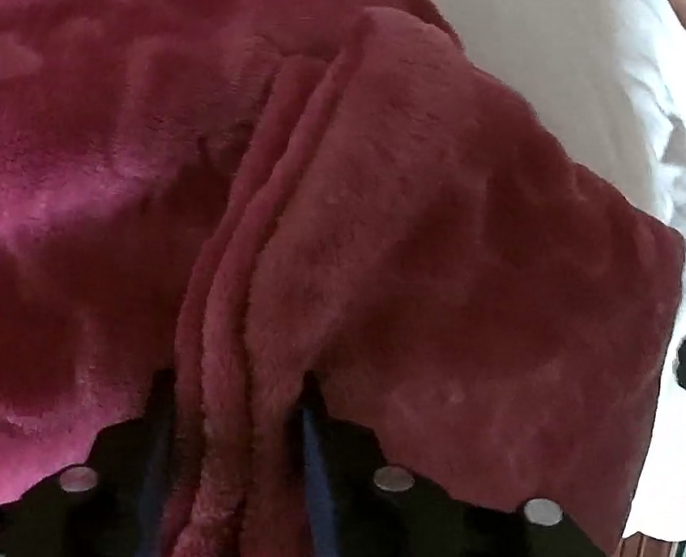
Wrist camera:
### Which has the larger depth value, the spot at pixel (543,91) or the spot at pixel (397,134)?
My answer is the spot at pixel (543,91).

### The spot at pixel (562,106) vs the spot at pixel (38,133): how much deeper into the scene is the first?
Close to 23.2 centimetres.

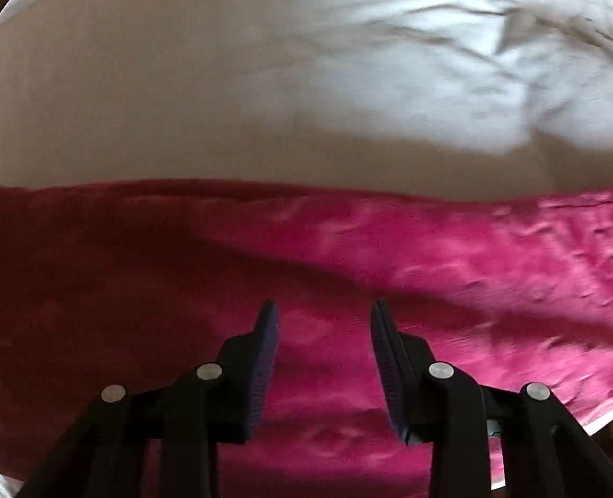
### Which has the larger depth value, the spot at pixel (45,293) or the spot at pixel (285,34)?
My answer is the spot at pixel (285,34).

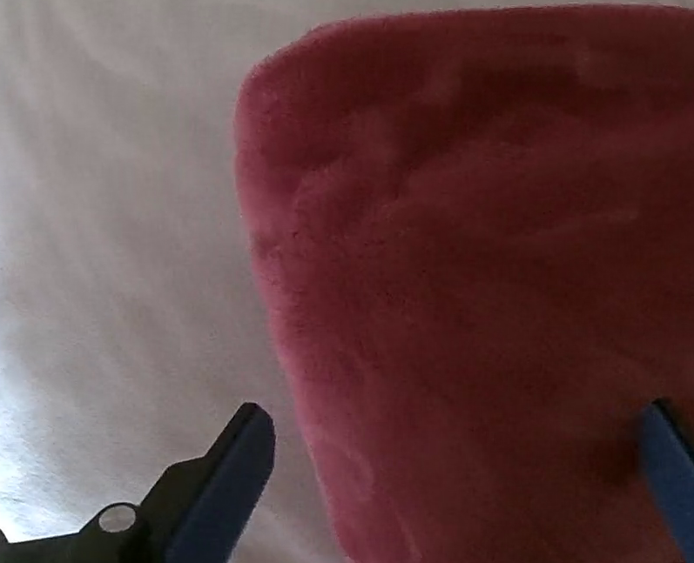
### Which has the larger depth value, the spot at pixel (192,110) or the spot at pixel (501,294)?
My answer is the spot at pixel (192,110).

